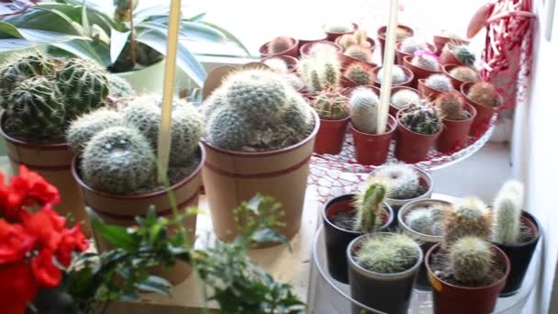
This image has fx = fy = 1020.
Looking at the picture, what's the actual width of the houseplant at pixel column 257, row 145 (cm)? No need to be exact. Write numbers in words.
Eleven centimetres.

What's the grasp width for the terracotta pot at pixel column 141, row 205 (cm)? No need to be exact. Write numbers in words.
Twelve centimetres.

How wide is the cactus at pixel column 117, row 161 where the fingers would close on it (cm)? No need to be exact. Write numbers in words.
Seven centimetres.

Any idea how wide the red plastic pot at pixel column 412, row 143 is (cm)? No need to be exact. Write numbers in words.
Five centimetres.

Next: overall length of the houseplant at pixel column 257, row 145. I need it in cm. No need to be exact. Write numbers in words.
Sixteen centimetres.

